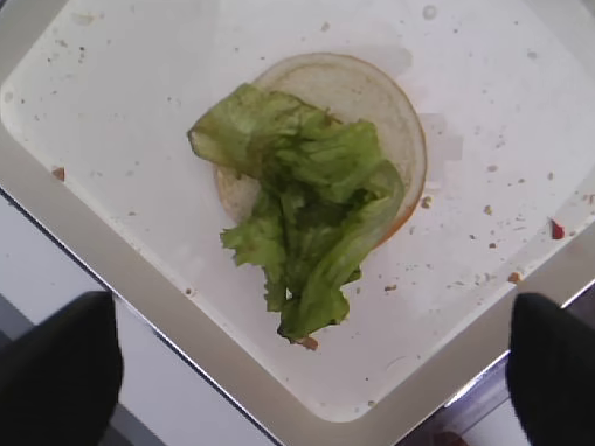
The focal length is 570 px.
Question: I'm aiming for the cream tray seen at x=113, y=46: left or right from here?
Answer: Left

Question: How far past the fingertips, in the pointing direction, is the cream tray seen at x=113, y=46, in mm?
Answer: 162 mm

